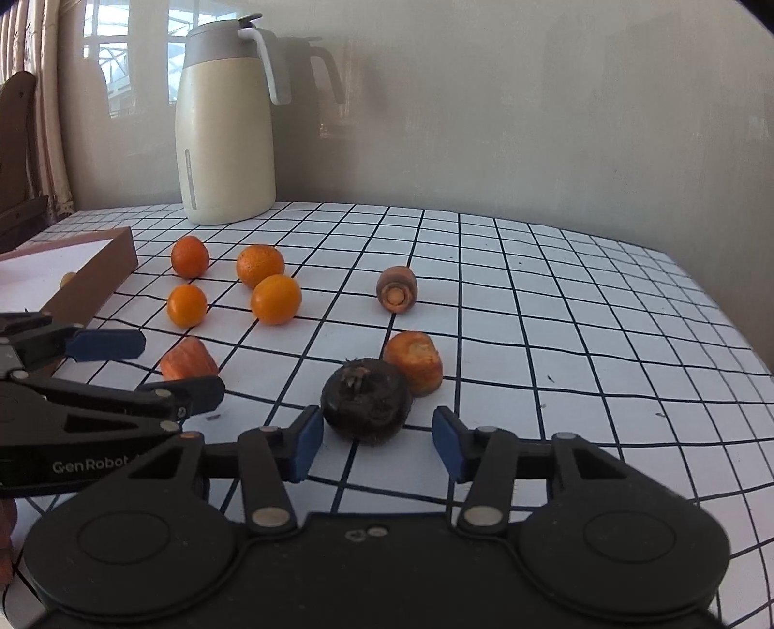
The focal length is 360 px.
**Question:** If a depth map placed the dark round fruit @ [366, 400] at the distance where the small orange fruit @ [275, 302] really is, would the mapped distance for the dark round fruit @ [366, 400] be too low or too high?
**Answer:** Too high

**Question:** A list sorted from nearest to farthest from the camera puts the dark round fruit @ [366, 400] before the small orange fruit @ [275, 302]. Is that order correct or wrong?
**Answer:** Correct

